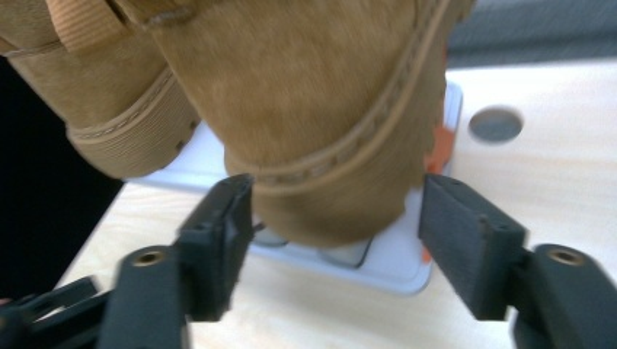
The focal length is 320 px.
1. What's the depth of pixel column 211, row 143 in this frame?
Approximately 22.2 cm.
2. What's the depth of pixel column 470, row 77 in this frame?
Approximately 37.8 cm.
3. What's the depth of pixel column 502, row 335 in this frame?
Approximately 23.7 cm.
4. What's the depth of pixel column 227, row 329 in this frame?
Approximately 33.0 cm.
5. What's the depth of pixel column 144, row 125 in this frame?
Approximately 20.0 cm.
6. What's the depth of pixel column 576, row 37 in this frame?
Approximately 106.7 cm.
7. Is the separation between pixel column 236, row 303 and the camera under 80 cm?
Yes.
